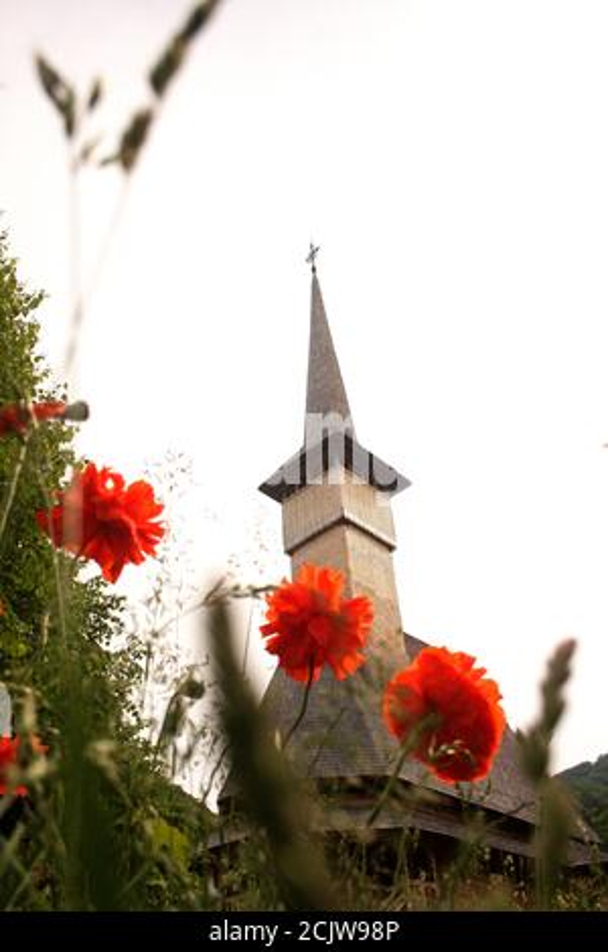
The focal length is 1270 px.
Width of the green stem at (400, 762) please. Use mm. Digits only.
3

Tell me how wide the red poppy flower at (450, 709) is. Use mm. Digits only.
74

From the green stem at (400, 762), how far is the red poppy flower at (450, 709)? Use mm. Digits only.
43

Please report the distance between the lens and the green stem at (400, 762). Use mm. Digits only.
675

